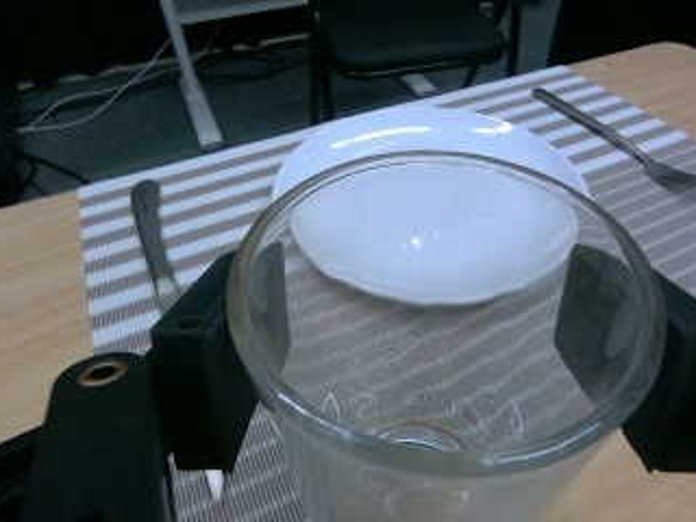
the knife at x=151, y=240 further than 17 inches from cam no
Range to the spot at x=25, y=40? 163.7 centimeters
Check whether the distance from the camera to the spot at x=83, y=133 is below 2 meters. yes
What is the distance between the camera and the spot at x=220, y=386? 7.5 centimeters
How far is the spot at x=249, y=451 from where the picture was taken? 20.9 centimeters
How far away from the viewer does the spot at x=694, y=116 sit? 38.3 centimeters
